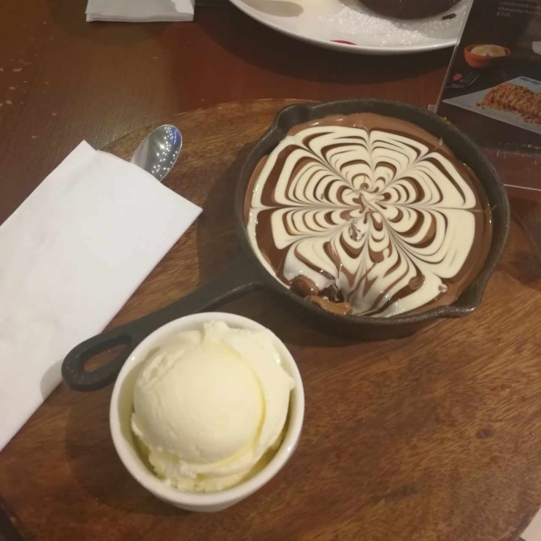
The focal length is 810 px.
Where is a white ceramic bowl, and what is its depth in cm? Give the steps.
Pixel: (129, 438)
Edge pixels: (112, 395), (294, 450)
Size in the image = √((294 − 112)² + (450 − 395)²) = 190 px
Physical size ≈ 8.8 cm
Distance = focal length × physical size ÷ size in the image = 810 × 8.8 ÷ 190 = 37.5 cm
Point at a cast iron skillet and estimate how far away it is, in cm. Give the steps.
Pixel: (260, 278)
Edge pixels: (62, 369), (490, 164)
Size in the image = √((490 − 62)² + (369 − 164)²) = 475 px
Physical size ≈ 24.4 cm
Distance = focal length × physical size ÷ size in the image = 810 × 24.4 ÷ 475 = 41.6 cm
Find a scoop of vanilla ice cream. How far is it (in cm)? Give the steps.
Pixel: (211, 405)
Edge pixels: (167, 482), (255, 331)
Size in the image = √((255 − 167)² + (482 − 331)²) = 175 px
Physical size ≈ 7.9 cm
Distance = focal length × physical size ÷ size in the image = 810 × 7.9 ÷ 175 = 36.6 cm
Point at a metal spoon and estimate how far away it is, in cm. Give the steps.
Pixel: (159, 151)
Edge pixels: (145, 170), (176, 127)
Size in the image = √((176 − 145)² + (170 − 127)²) = 53 px
Physical size ≈ 3.3 cm
Distance = focal length × physical size ÷ size in the image = 810 × 3.3 ÷ 53 = 50.4 cm
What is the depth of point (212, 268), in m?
0.461
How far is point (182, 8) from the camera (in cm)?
62.0
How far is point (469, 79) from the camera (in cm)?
48.0
